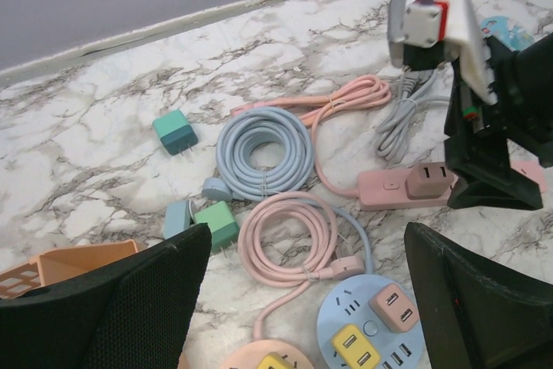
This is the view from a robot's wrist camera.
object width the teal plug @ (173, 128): 0.040 metres
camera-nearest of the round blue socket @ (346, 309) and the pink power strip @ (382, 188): the round blue socket
